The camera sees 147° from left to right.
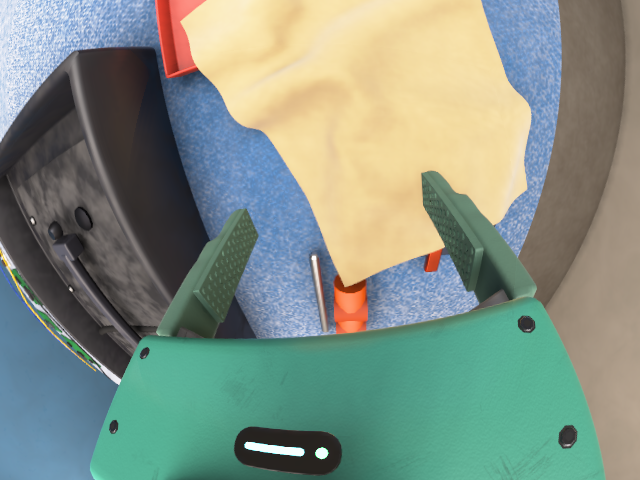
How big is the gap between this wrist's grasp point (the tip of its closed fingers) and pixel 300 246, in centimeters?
11.3

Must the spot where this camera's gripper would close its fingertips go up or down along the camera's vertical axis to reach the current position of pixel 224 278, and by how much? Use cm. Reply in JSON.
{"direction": "down", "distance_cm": 3.9}

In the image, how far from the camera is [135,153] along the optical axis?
5.44 inches

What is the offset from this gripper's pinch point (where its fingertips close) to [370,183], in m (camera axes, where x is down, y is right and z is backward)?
(-0.021, 0.029, -0.032)

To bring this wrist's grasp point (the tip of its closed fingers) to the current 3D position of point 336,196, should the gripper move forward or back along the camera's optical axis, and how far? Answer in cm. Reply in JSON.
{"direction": "forward", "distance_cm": 4.9}

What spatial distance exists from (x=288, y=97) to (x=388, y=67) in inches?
2.75

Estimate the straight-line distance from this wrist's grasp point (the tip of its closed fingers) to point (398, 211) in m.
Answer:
0.069

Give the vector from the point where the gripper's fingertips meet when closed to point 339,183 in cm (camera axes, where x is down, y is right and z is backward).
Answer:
(-2.2, 0.7, -3.9)

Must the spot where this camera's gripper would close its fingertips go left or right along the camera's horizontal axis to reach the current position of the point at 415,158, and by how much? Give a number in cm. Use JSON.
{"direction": "right", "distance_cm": 6.0}

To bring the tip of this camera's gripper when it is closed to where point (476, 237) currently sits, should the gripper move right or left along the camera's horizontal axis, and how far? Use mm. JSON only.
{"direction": "right", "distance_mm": 47}

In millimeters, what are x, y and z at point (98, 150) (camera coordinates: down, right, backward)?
(-56, -138, -105)

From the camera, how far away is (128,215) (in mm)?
136

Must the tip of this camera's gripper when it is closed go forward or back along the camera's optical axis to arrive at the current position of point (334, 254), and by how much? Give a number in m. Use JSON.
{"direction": "forward", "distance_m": 0.084}

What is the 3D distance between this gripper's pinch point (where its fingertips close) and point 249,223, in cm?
5.3

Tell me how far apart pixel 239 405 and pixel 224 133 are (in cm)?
20.0

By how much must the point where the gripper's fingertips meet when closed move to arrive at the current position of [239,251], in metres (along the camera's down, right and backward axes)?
(0.026, -0.052, 0.012)

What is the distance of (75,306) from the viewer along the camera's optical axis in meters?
0.366

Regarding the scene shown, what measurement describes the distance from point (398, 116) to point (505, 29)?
0.442 ft

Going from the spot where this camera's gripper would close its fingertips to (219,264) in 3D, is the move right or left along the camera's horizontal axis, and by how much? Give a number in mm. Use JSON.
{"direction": "left", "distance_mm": 55}

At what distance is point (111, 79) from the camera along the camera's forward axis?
0.328 feet
